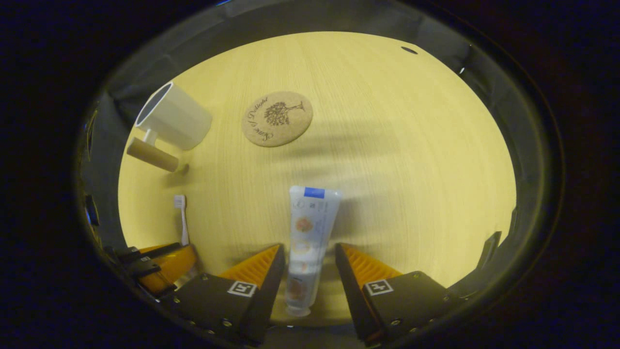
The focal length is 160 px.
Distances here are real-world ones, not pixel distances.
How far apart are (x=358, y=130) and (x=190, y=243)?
0.940 ft

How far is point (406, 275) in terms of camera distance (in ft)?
0.220

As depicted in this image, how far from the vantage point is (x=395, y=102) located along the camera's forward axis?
0.174 m

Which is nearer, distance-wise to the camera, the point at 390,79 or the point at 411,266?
the point at 411,266

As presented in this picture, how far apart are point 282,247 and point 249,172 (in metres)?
0.101

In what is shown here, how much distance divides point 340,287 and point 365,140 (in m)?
0.197

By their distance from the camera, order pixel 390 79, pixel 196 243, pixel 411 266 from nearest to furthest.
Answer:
1. pixel 411 266
2. pixel 196 243
3. pixel 390 79

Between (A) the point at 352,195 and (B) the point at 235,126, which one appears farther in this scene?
(B) the point at 235,126

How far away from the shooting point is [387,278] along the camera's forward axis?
73 millimetres

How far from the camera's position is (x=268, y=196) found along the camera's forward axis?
0.162m

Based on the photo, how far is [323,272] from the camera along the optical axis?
5.63 inches

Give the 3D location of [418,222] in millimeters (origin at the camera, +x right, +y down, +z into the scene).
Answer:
(125, 57, 144)

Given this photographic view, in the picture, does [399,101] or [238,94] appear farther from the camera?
[238,94]

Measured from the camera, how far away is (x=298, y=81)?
194mm

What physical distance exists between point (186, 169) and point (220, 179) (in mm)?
77

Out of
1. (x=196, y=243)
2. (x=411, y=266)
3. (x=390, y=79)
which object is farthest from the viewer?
(x=390, y=79)

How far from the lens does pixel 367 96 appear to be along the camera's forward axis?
17.9 centimetres

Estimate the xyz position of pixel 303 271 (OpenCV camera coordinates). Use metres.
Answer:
(-0.007, 0.101, 0.126)

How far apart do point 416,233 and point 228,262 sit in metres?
0.232

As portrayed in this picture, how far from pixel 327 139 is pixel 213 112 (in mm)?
190

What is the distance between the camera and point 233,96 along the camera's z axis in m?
0.198

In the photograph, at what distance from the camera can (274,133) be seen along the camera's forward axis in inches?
6.85

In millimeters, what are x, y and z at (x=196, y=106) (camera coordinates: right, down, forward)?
(-158, -114, 149)
